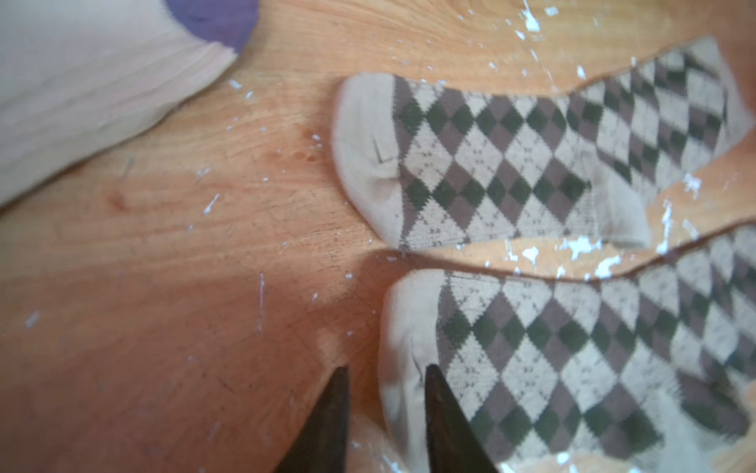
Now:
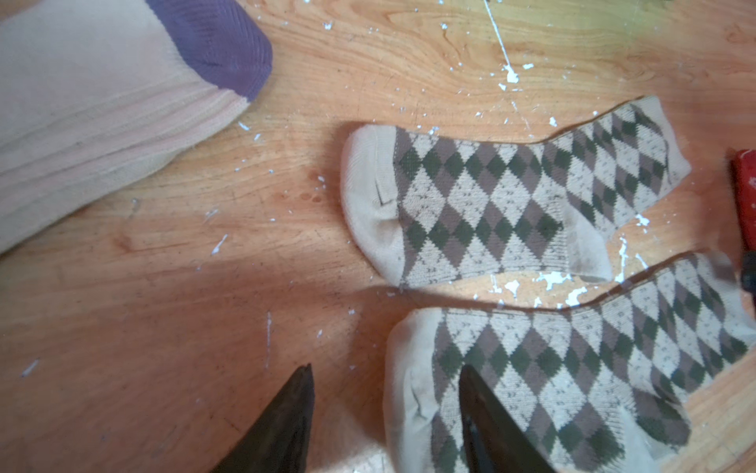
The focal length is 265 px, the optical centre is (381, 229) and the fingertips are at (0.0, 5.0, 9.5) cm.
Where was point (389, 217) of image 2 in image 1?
[388, 175]
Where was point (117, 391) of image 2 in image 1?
[113, 345]
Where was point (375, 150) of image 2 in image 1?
[369, 100]
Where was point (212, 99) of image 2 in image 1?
[198, 52]
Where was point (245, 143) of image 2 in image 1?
[237, 101]
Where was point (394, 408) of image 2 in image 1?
[391, 376]
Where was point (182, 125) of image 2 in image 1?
[170, 79]
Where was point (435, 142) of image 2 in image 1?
[440, 94]
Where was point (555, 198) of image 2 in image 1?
[582, 155]
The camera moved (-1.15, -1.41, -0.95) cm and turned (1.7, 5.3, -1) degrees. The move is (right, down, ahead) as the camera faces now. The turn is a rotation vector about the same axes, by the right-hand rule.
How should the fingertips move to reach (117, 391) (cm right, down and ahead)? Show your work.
In image 1: (113, 345)
Lens distortion: small
Corrected for the turn = (113, 345) rotated by (-1.7, -5.3, 1) degrees = (51, 362)
Disparity in x = 51 - 117 = -66 px
Pixels from centre = 51 - 381 = -330 px
Depth = (focal length * move right - pixels from centre * move ahead) / disparity = (265 * (-1.15) - (-330) * (-0.95)) / (-66) = (-304.75 - 313.5) / (-66) = -618.25 / (-66) = 9.4 cm
Right of the camera ≈ -9.4 cm
Down from the camera ≈ 5.4 cm
Offset = (right, down, depth) - fingertips = (-9.4, 5.4, 9.4) - (0.0, 5.0, 9.5) = (-9.4, 0.4, -0.1) cm
Between the fingers? no
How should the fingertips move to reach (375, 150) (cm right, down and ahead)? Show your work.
In image 1: (369, 100)
Lens distortion: small
Corrected for the turn = (369, 100) rotated by (-1.7, -5.3, 1) degrees = (347, 108)
Disparity in y = 108 - 150 = -42 px
Pixels from centre = 108 - 229 = -121 px
Depth = (focal length * move down - pixels from centre * move ahead) / disparity = (265 * (-1.41) - (-121) * (-0.95)) / (-42) = (-373.65 - 114.95) / (-42) = -488.6 / (-42) = 11.6 cm
Right of the camera ≈ -0.3 cm
Down from the camera ≈ -3.2 cm
Offset = (right, down, depth) - fingertips = (-0.3, -3.2, 11.6) - (0.0, 5.0, 9.5) = (-0.3, -8.2, 2.1) cm
Between the fingers? no
